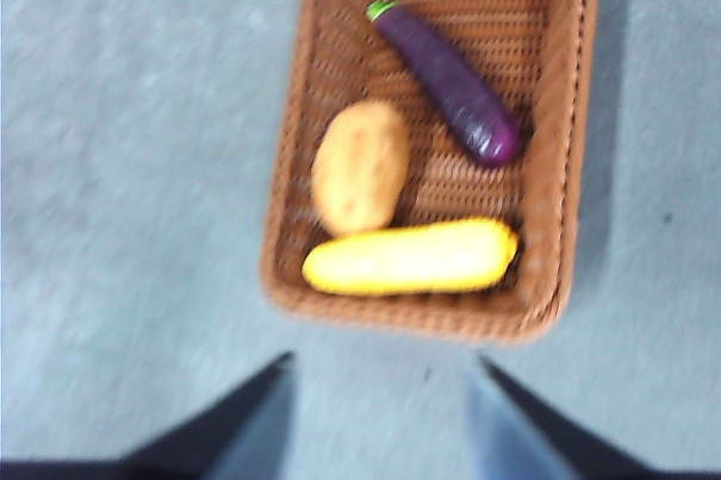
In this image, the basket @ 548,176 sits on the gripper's right.
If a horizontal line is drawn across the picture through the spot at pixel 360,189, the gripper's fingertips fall below it.
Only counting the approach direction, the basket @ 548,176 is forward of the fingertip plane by 0.198 meters.
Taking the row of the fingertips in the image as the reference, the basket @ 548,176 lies above it.
